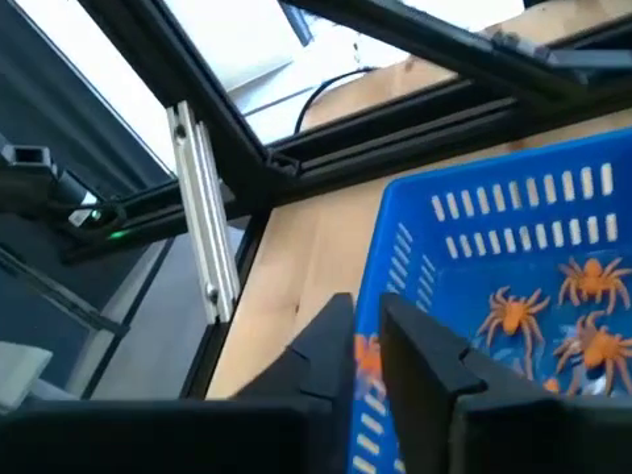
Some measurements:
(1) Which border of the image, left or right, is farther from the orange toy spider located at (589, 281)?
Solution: Left
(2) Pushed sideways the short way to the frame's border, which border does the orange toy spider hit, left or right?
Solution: Right
